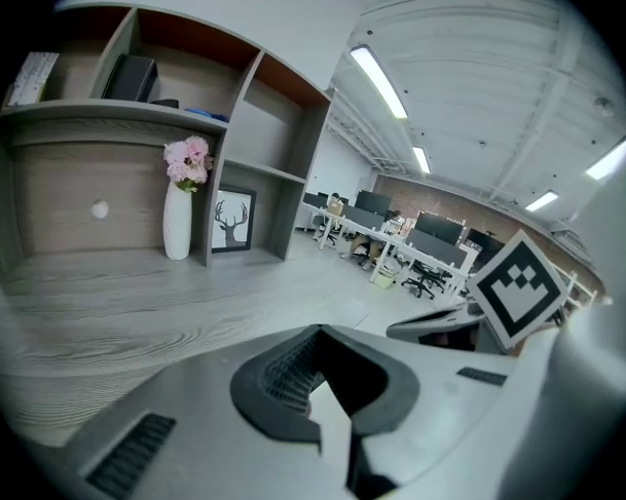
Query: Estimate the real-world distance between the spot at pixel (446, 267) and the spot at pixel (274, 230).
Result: Around 1941 millimetres.
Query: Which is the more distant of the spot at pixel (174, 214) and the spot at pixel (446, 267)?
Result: The spot at pixel (446, 267).
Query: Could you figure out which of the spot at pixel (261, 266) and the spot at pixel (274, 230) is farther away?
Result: The spot at pixel (274, 230).
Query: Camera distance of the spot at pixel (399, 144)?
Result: Around 2727 millimetres.
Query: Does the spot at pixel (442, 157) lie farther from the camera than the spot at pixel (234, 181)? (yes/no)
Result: Yes.
